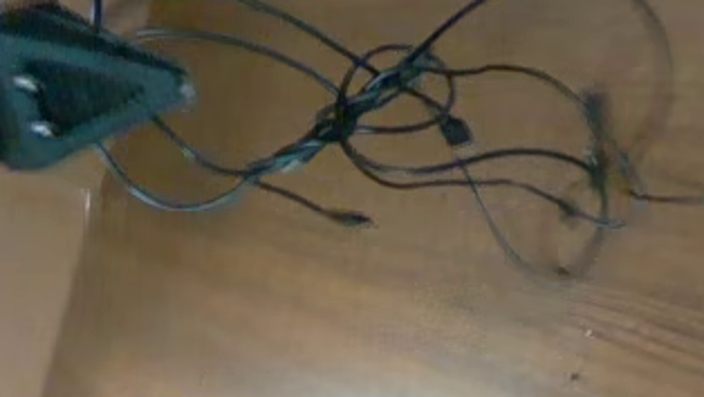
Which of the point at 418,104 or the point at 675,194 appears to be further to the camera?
the point at 418,104

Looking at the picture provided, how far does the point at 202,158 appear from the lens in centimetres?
89.8

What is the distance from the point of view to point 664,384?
1.492 ft

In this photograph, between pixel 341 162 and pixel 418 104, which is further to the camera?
pixel 341 162

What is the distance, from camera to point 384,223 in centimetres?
66.8

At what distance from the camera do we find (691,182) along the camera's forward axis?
18.36 inches

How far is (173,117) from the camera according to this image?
0.970 metres

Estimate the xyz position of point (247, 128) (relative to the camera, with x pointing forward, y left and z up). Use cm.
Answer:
(85.2, 11.3, 7.9)

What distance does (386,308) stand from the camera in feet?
2.113

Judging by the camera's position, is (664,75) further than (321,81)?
No

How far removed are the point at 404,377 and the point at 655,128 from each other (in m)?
0.290

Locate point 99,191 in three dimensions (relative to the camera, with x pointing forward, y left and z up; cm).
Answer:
(106.6, 33.6, 1.0)

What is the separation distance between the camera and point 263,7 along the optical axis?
2.876 ft

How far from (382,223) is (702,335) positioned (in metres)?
0.309

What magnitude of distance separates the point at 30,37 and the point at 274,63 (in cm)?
52.3

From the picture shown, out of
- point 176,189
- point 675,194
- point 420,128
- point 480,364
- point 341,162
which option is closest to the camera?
point 675,194

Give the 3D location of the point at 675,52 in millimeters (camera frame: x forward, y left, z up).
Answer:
(493, -233, 106)

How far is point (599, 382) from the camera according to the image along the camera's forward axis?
0.488 m

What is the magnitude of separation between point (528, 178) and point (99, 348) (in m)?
0.637

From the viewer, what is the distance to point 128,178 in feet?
3.322

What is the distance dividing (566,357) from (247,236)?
40.4 centimetres

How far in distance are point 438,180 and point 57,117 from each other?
1.163ft

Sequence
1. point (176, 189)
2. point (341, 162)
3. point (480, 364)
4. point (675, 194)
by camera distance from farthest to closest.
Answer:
point (176, 189) → point (341, 162) → point (480, 364) → point (675, 194)
